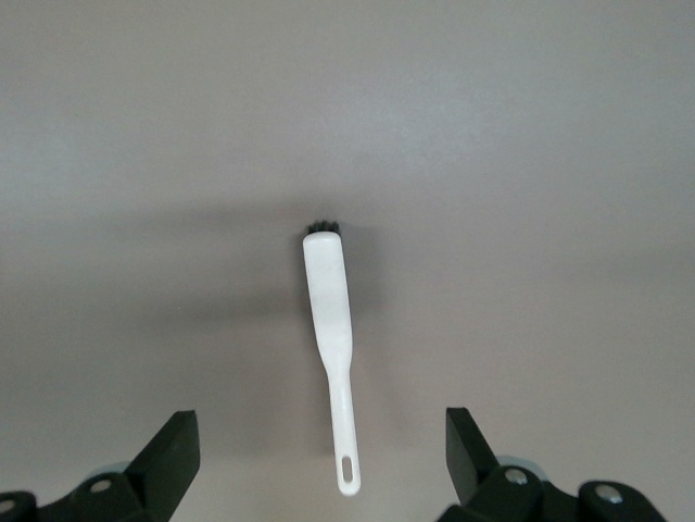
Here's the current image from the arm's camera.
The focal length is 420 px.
Estimate depth: the spot at (641, 114).
Along the camera's viewing axis, the spot at (641, 114) is 436 mm out.
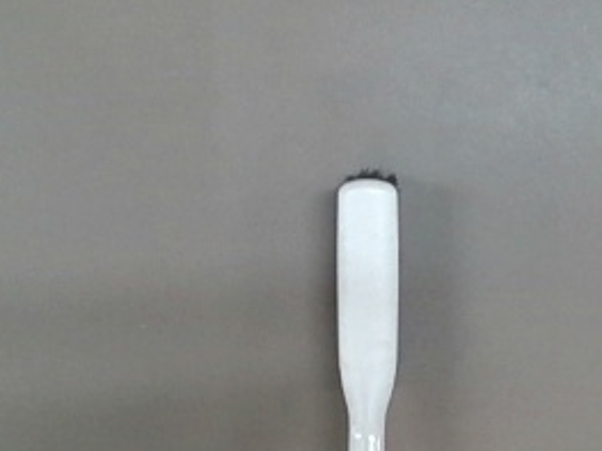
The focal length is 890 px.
Estimate depth: the spot at (225, 275).
Along the camera's viewing axis, the spot at (225, 275) is 624 mm out.
